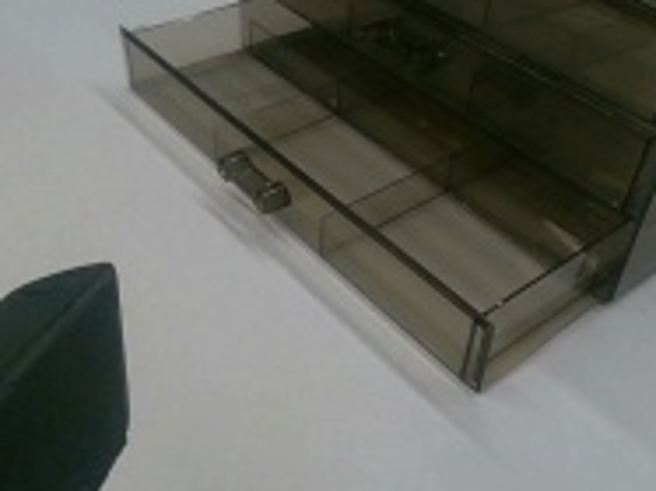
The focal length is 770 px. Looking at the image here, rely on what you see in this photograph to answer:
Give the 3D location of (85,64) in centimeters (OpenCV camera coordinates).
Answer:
(-12.0, -8.9, 38.1)

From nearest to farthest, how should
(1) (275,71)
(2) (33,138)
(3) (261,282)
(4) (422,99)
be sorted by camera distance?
1. (3) (261,282)
2. (4) (422,99)
3. (2) (33,138)
4. (1) (275,71)

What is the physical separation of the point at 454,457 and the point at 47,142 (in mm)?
217

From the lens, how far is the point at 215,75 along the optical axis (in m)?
0.377

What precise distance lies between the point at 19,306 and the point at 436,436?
0.527 feet

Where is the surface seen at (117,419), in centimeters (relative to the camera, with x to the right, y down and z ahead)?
(-2.5, 2.1, 9.1)

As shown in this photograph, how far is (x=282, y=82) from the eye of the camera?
0.372m

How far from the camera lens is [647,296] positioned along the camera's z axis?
273mm

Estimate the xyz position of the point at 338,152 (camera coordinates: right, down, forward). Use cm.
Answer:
(0.5, -4.0, 32.6)

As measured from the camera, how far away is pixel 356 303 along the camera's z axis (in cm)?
26.1

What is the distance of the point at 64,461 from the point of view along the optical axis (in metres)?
0.079

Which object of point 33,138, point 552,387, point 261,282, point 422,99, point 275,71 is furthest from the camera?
point 275,71

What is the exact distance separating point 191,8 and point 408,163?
7.72 inches

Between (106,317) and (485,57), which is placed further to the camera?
(485,57)

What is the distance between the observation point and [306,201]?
27.0 cm

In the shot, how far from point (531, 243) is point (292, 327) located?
9.8 centimetres

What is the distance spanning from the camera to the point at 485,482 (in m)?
0.210

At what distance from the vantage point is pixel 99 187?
11.97 inches

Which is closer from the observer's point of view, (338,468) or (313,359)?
(338,468)

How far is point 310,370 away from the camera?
23.8 centimetres

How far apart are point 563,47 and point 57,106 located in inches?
8.81

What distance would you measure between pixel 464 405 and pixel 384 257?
0.171 ft

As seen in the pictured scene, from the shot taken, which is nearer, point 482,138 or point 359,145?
point 482,138
